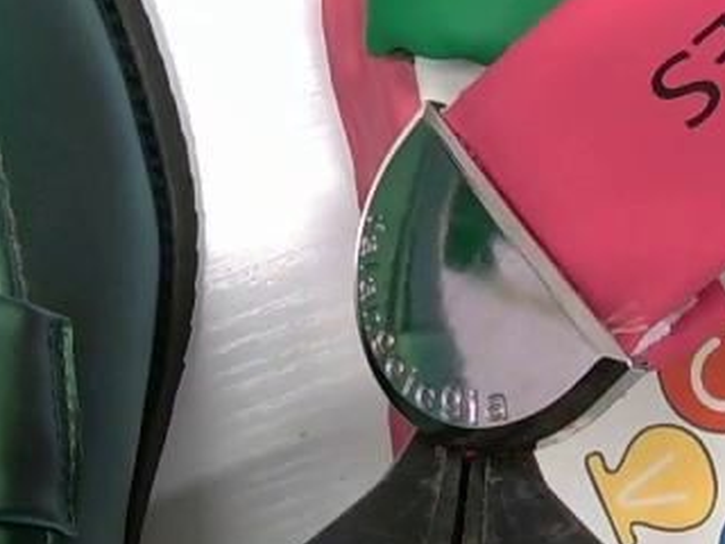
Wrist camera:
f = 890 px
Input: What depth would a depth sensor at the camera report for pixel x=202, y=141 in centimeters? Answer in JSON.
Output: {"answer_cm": 18.1}
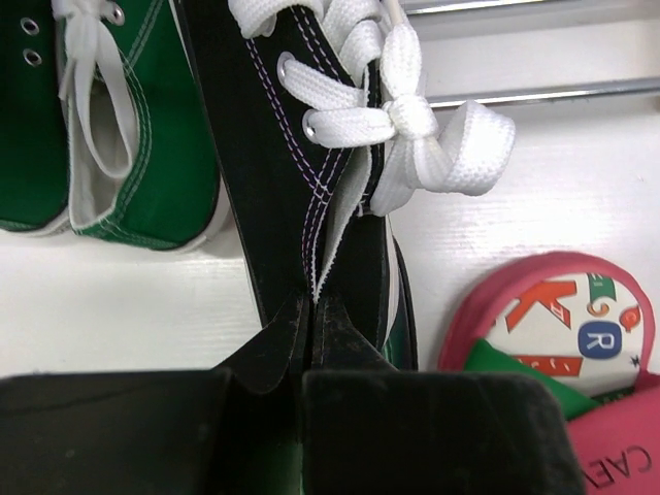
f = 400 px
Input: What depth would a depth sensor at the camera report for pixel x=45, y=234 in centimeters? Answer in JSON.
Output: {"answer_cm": 23.0}
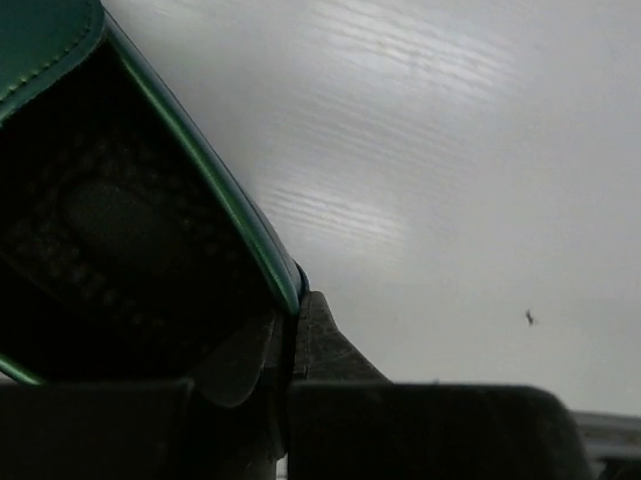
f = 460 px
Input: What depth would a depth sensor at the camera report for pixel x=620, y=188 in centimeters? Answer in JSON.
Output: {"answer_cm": 26.5}
